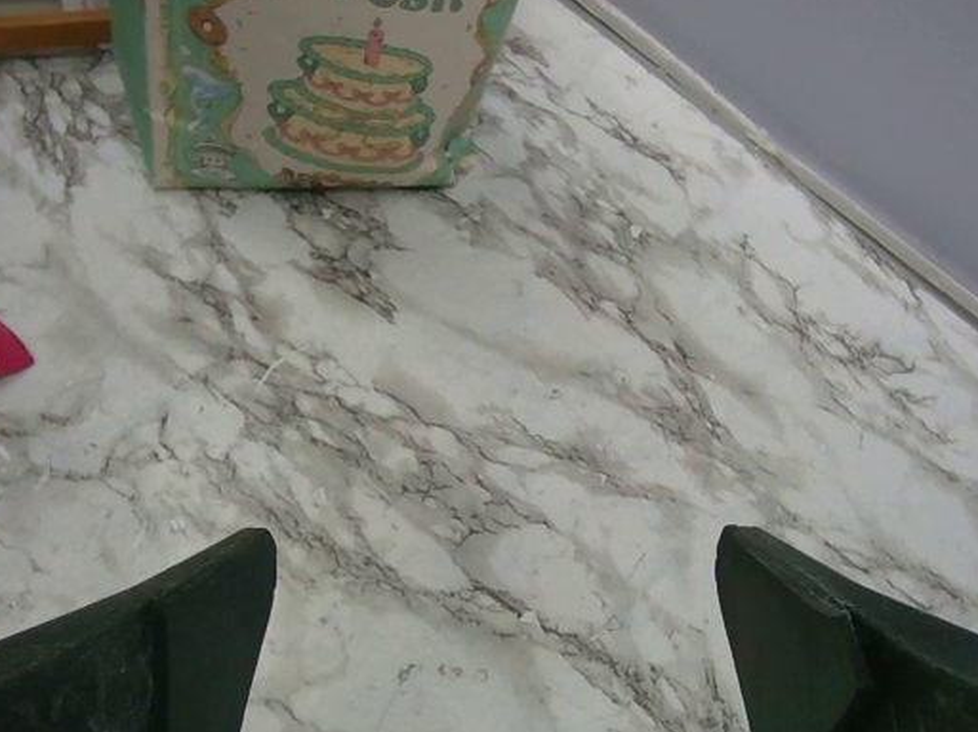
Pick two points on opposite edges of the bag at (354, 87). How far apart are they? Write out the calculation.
Actual size: about 19.8 cm
Endpoints: (126, 87), (483, 87)
Size in the image = 483 - 126 = 357 px
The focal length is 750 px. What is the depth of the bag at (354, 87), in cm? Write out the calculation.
Depth = focal length * actual size / size in the image = 750 * 19.8 / 357 = 41.6 cm
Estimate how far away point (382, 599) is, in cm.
36.6
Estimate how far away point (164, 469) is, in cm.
37.3
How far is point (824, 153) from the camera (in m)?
0.586
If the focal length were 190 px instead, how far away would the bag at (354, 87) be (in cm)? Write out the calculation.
Depth = focal length * actual size / size in the image = 190 * 19.8 / 357 = 10.5 cm
